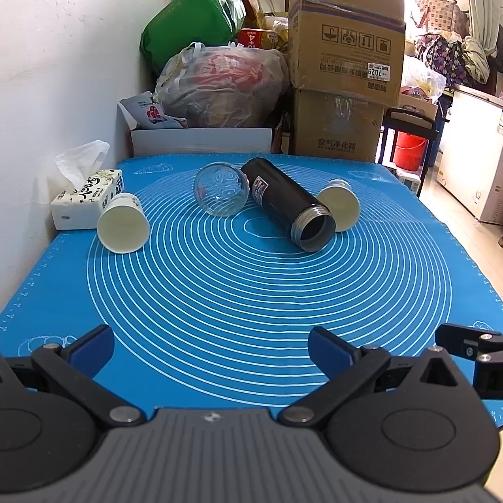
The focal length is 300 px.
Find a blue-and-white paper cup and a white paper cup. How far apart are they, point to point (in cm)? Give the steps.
Blue-and-white paper cup: pixel (340, 206), depth ≈ 38.8 cm
White paper cup: pixel (123, 225), depth ≈ 36.5 cm
Gap in the image plane ≈ 29.8 cm
Depth gap = 38.8 − 36.5 = 2.3 cm
Distance = √(gap in the image plane² + depth gap²) = √(29.8² + 2.3²) = 29.9 cm
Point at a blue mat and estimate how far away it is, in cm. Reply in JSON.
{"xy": [251, 300], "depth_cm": 31.3}
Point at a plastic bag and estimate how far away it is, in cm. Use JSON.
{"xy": [220, 91], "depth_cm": 66.7}
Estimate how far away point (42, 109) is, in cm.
36.5
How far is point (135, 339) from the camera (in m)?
0.273
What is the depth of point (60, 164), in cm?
40.6
